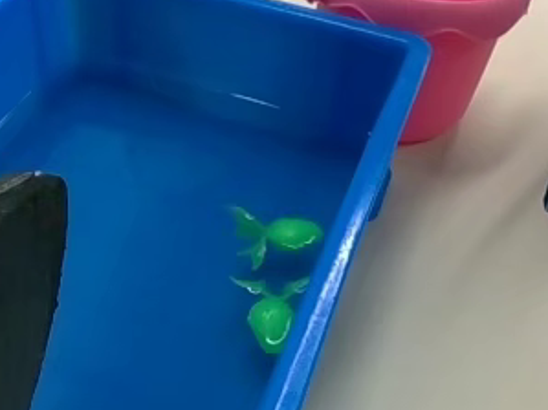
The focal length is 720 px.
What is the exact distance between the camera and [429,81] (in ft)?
1.089

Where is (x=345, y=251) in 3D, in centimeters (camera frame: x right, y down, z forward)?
(1.8, 1.2, 18.5)

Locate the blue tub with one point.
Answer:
(140, 108)

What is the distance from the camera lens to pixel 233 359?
0.246 metres

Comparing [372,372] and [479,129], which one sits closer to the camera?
[372,372]

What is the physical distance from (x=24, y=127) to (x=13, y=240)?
0.278 meters

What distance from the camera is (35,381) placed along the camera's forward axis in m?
0.085

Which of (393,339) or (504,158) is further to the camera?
(504,158)

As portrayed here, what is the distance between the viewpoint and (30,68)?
334 millimetres

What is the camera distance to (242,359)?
0.809ft

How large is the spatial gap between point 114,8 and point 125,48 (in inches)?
0.79

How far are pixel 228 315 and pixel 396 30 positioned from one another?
14.0 cm

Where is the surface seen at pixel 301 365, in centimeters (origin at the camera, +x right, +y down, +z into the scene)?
(0.6, 3.4, 15.2)

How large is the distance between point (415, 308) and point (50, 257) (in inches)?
8.42

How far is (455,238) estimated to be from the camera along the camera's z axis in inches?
12.70

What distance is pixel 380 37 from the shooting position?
30.4 centimetres

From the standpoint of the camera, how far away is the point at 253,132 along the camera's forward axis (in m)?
0.351
